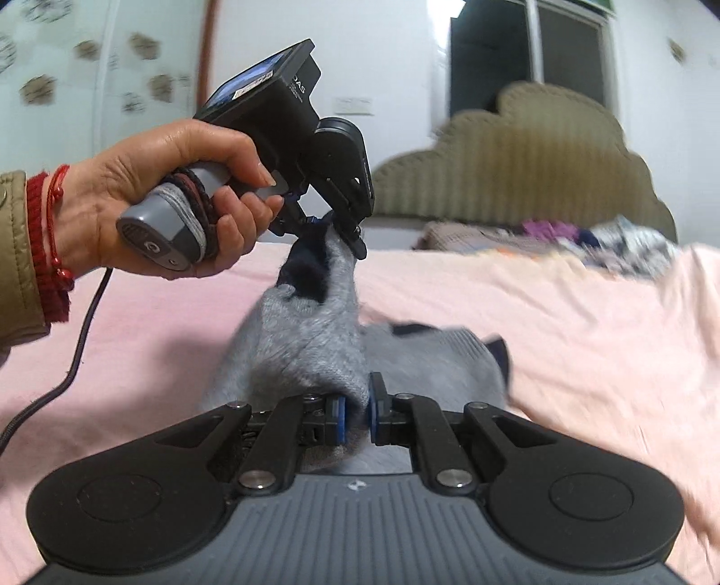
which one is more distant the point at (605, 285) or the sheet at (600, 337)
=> point at (605, 285)
